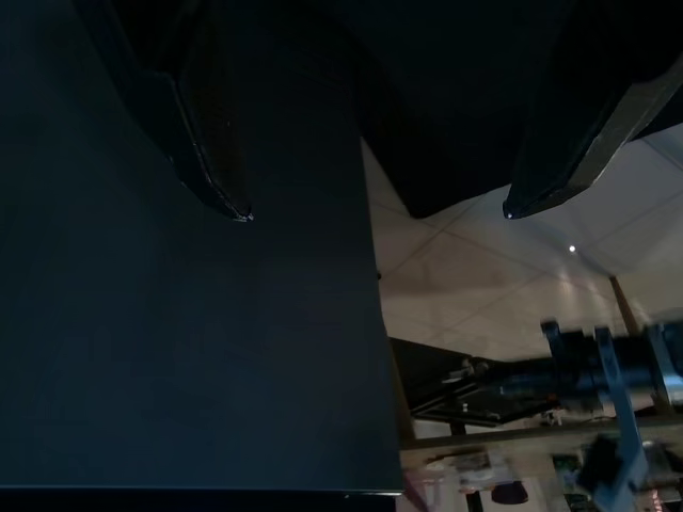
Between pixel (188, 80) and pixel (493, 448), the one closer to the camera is pixel (188, 80).
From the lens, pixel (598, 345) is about forty centimetres away.
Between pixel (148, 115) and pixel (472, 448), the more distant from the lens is pixel (472, 448).
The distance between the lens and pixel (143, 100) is seven centimetres.
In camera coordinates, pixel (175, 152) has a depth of eight centimetres.
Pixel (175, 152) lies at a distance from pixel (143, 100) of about one centimetre.
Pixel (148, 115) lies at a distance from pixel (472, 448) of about one hundred five centimetres.
